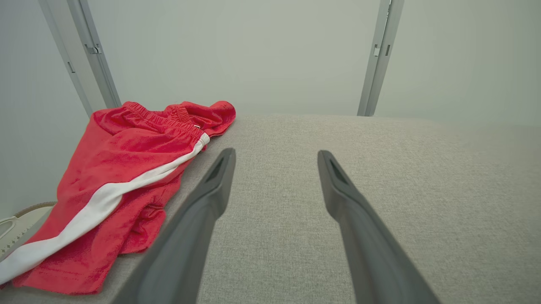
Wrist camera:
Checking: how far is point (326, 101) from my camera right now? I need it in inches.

around 27.9 inches

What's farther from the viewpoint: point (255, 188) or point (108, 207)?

point (255, 188)

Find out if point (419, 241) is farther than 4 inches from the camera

yes

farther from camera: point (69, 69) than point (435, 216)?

yes

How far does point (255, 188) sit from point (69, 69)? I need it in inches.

around 26.8 inches

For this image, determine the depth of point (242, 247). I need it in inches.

around 7.8 inches

